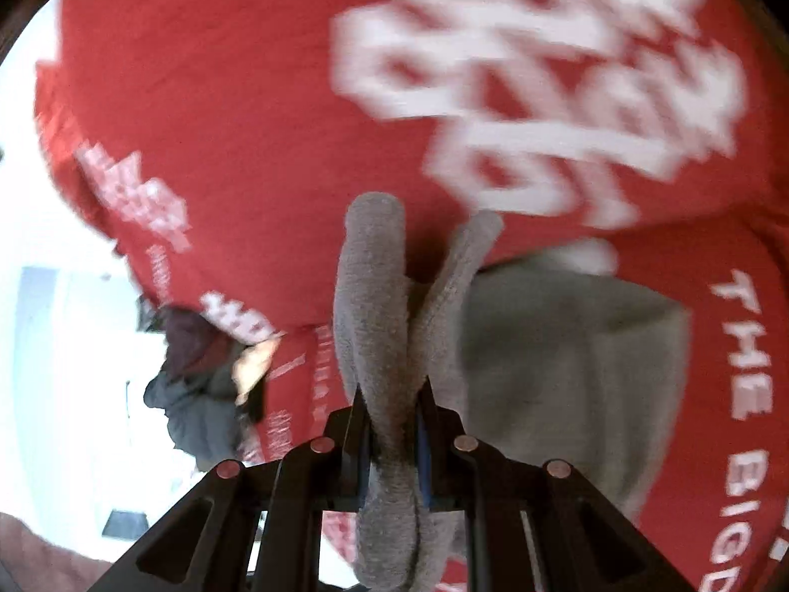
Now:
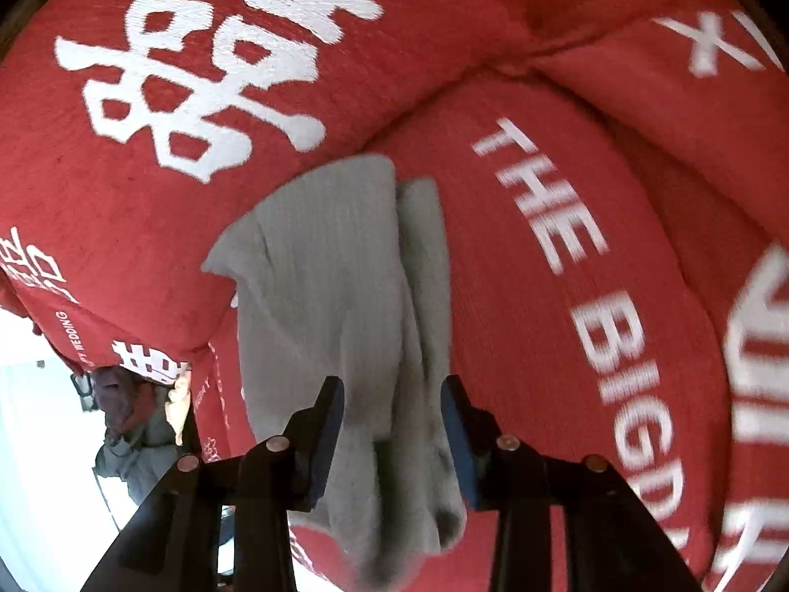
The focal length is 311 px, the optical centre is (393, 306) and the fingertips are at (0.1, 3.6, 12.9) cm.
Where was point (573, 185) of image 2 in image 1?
[768, 356]
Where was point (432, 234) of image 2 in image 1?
[677, 354]
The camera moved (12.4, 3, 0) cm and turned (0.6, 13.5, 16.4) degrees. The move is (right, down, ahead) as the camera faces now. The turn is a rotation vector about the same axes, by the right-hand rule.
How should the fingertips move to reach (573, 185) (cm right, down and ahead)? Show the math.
In image 1: (768, 356)
Lens distortion: too large to triangulate
Depth by eye ~ 13.5 cm
Right of the camera ~ 9.5 cm
Down from the camera ~ -6.4 cm
From the fingertips = (right, down, depth) - fingertips = (9.5, -6.4, 13.5) - (0.1, 3.6, 12.9) = (9.4, -10.0, 0.6) cm
If I closed now, would that point be between the fingertips? no
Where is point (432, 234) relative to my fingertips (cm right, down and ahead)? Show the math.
In image 1: (677, 354)
Lens distortion: too large to triangulate
Depth by eye ~ 17.4 cm
Right of the camera ~ 2.2 cm
Down from the camera ~ -4.2 cm
From the fingertips = (right, down, depth) - fingertips = (2.2, -4.2, 17.4) - (0.1, 3.6, 12.9) = (2.1, -7.8, 4.5) cm
If I closed now, would that point be between the fingertips? no
